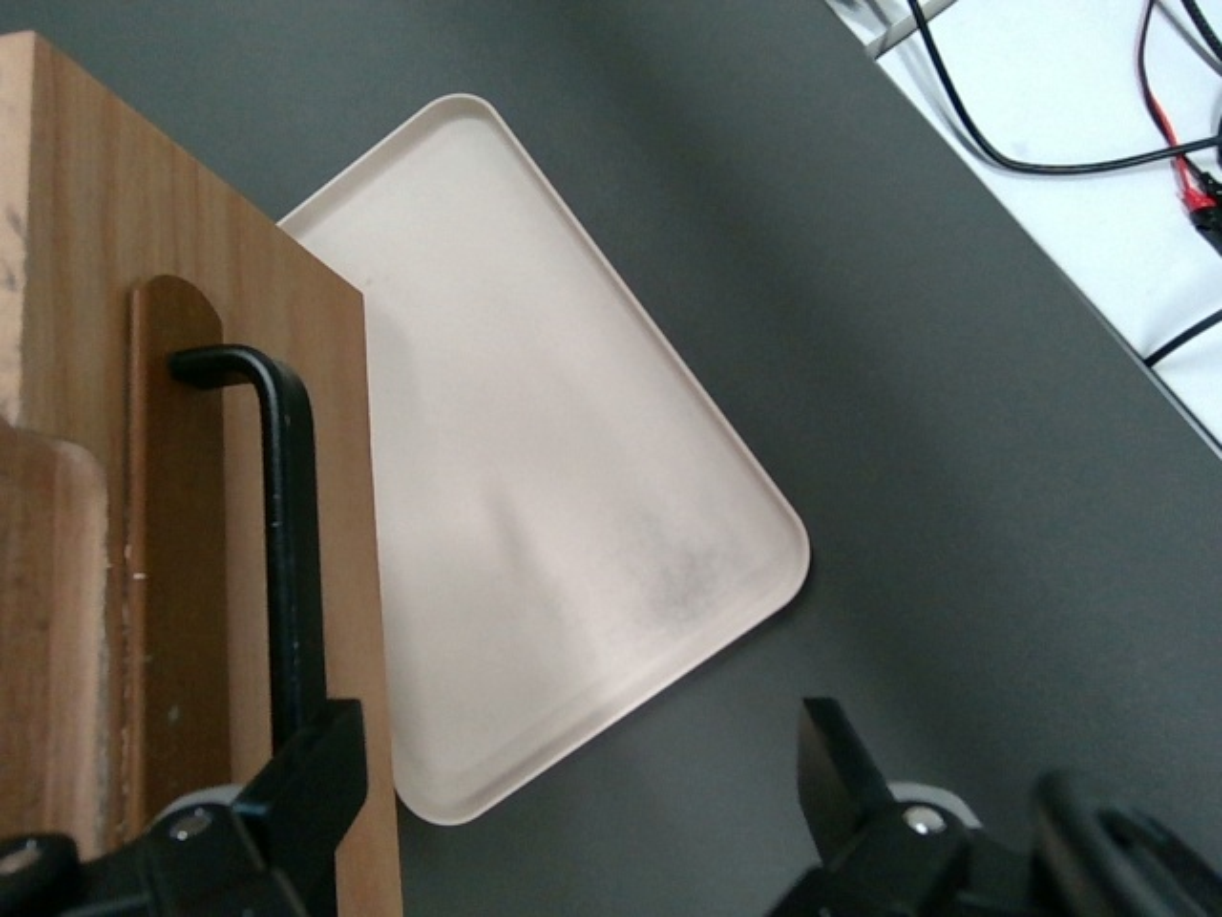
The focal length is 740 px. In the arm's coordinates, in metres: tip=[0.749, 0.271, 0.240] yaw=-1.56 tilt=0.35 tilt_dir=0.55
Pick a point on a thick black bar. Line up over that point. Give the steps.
Thick black bar: at (205, 367)
Spot straight below the gripper: (692, 631)
Gap right in the picture ≈ -0.094 m
Gap up in the picture ≈ 0.082 m
Picture right, in the arm's axes = (cos(yaw), sin(yaw)) = (cos(-1.56), sin(-1.56)) = (0.011, -1.000)
Picture up, in the arm's axes = (-sin(yaw), cos(yaw)) = (1.000, 0.011)
Move = gap right × picture right + gap up × picture up = -0.094 × (0.011, -1.000) + 0.082 × (1.000, 0.011) = (0.081, 0.095) m
Target = tip + move = (0.749, 0.271) + (0.081, 0.095) = (0.830, 0.366) m
Distance to move = √(0.081² + 0.095²) = 0.125 m
Lined up to begin with (within 0.02 m)? 0.125 ≥ 0.02, so no
